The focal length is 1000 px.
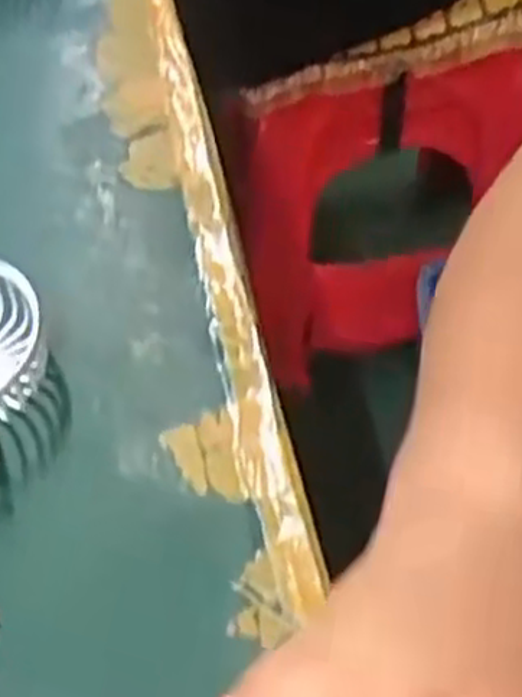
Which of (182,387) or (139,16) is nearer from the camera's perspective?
(182,387)

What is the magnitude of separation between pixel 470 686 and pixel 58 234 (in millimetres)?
380

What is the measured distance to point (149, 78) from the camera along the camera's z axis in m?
0.559

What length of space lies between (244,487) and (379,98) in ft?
2.371

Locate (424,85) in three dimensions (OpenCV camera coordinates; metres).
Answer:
(0.162, -0.262, 1.033)

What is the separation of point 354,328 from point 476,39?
394 millimetres

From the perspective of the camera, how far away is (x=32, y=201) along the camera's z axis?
1.726ft

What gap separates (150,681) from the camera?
40.1 centimetres

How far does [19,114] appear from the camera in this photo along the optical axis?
572 millimetres

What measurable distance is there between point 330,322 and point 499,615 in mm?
1070

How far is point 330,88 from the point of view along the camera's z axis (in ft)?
3.352

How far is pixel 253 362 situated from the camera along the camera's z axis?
43.6 centimetres

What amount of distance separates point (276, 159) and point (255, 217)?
3.00 inches

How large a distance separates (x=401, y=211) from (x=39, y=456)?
31.68 inches

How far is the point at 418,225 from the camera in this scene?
3.885ft

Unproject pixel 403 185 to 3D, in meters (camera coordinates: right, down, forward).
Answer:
(0.156, -0.180, 1.137)

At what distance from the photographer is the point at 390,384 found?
1422mm

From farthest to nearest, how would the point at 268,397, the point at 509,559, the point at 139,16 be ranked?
the point at 139,16
the point at 268,397
the point at 509,559

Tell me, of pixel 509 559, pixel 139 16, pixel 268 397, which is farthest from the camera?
pixel 139 16

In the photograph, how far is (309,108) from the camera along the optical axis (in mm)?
1037

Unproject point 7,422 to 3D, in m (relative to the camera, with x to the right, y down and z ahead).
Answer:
(-0.110, 0.032, 0.428)

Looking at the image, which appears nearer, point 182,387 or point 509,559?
point 509,559
